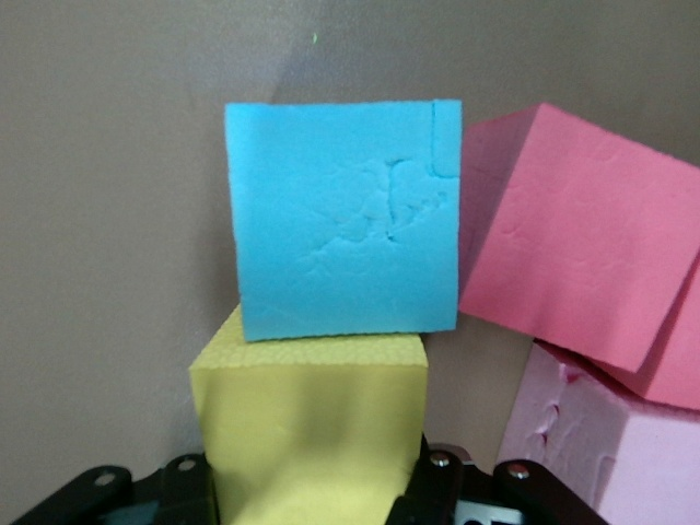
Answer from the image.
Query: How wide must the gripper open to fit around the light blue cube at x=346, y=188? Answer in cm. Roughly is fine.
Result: I'd estimate 5 centimetres.
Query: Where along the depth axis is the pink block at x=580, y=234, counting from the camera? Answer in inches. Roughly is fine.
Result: That's 4 inches.
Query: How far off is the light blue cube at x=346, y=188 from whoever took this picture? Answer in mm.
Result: Approximately 93 millimetres.
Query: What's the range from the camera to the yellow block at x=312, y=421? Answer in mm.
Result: I'd say 103 millimetres.
